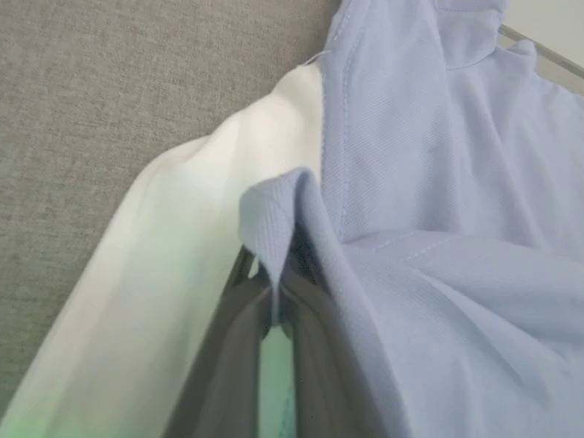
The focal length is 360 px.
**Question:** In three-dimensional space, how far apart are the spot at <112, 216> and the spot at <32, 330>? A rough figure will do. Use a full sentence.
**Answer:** Measured in 3D, the distance from the spot at <112, 216> to the spot at <32, 330> is 0.04 m.

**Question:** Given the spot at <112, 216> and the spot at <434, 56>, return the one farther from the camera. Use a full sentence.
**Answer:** Checking the spot at <112, 216> against the spot at <434, 56>, the farther from the camera turns out to be the spot at <434, 56>.

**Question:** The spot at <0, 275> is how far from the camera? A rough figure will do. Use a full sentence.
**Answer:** The range from the camera to the spot at <0, 275> is 0.09 m.

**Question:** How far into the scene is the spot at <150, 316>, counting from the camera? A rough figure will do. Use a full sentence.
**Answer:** Looking through the camera, the spot at <150, 316> is about 0.10 m away.

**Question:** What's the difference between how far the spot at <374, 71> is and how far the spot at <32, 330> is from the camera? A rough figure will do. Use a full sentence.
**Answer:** The front-to-back separation from the spot at <32, 330> back to the spot at <374, 71> is 0.07 m.

